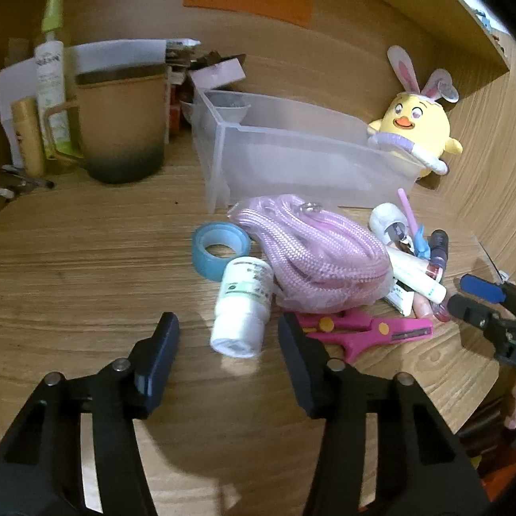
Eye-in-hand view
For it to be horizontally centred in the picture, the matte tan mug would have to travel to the right.
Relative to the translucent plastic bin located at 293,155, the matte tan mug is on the left in the image.
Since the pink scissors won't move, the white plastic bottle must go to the right in the image to meet it.
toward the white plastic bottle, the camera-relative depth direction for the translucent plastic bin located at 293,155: closer
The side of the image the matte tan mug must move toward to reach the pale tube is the right.
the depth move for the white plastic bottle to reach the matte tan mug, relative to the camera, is farther
